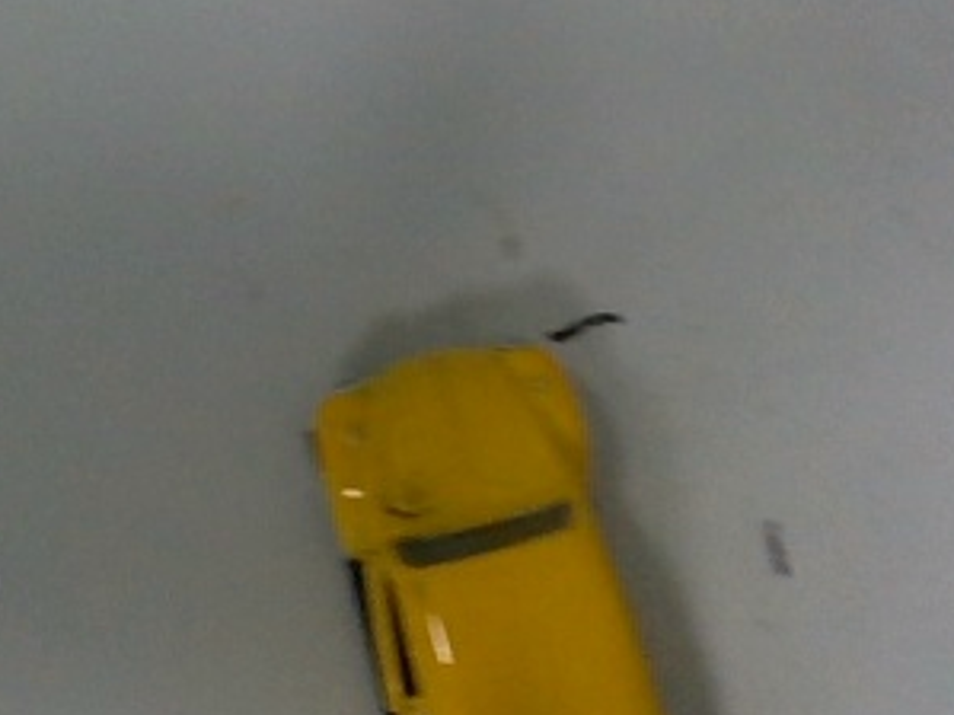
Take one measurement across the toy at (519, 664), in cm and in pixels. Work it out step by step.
True size ≈ 4.1 cm
Opposite edges: (385, 706), (638, 628)
Size in the image = sqrt((638 - 385)^2 + (706 - 628)^2) = 265 px
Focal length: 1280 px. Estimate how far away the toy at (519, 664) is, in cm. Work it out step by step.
Depth = focal length * true size / size in the image = 1280 * 4.1 / 265 = 19.8 cm
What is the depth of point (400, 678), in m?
0.200
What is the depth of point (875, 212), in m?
0.257
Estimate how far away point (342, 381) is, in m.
0.243
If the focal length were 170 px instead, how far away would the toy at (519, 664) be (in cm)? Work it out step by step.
Depth = focal length * true size / size in the image = 170 * 4.1 / 265 = 2.6 cm
